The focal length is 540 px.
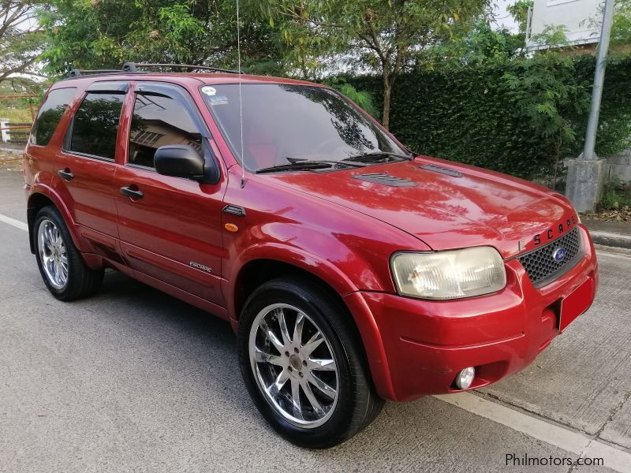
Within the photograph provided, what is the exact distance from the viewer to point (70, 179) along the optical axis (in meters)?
4.23

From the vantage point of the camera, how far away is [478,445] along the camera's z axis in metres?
2.67

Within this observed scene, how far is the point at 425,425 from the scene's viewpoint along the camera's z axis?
112 inches

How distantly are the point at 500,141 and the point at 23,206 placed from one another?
7.85m

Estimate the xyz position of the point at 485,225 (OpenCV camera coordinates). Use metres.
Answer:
(0.78, -0.05, 2.50)

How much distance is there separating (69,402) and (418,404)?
2002 mm

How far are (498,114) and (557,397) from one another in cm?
608

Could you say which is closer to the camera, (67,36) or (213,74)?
(213,74)

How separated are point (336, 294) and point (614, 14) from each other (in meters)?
7.07

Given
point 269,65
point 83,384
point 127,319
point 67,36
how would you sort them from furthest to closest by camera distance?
point 67,36 > point 269,65 > point 127,319 > point 83,384

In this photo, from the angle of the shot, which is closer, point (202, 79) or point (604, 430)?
point (604, 430)

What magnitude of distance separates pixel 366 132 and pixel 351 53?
5.26m

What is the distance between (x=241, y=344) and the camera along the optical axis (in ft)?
9.59

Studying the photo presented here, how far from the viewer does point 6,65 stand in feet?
72.5

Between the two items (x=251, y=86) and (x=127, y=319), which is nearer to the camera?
(x=251, y=86)

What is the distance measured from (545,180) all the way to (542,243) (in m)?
6.20

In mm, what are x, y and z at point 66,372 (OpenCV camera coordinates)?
(-1593, 871, 3475)

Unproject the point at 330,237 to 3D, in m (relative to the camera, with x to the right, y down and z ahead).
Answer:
(0.07, 0.01, 2.47)

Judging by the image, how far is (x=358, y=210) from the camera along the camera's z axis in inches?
98.5

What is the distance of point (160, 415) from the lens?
298cm

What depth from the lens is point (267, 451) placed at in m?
2.68

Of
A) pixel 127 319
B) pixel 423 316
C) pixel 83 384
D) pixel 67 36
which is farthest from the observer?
pixel 67 36

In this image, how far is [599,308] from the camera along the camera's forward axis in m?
4.32
